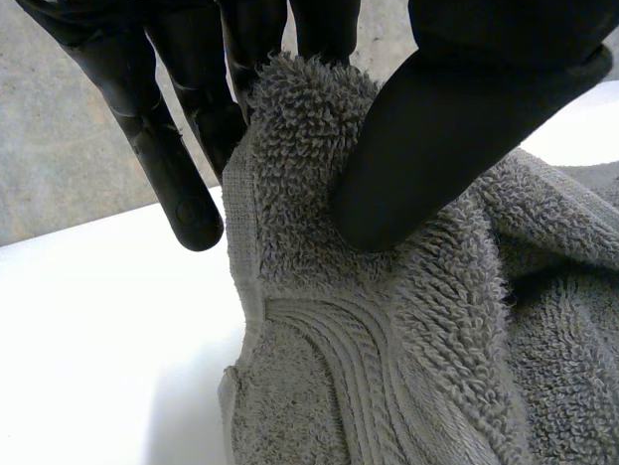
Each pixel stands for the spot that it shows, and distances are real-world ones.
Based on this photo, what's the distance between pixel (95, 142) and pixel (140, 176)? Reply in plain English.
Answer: The distance is about 7.6 centimetres.
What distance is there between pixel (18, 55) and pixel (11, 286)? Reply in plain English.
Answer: The distance is about 31.0 centimetres.
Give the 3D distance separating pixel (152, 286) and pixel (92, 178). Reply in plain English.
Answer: ~33.1 centimetres
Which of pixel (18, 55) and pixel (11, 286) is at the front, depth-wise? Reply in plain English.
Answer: pixel (11, 286)
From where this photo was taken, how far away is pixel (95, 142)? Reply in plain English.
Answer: Approximately 56.9 centimetres.
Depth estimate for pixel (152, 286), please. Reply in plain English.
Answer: That's 34.2 centimetres.
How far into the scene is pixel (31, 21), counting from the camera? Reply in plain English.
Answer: About 50.3 centimetres from the camera.
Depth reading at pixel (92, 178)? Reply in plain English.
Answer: Somewhere near 58.3 centimetres.
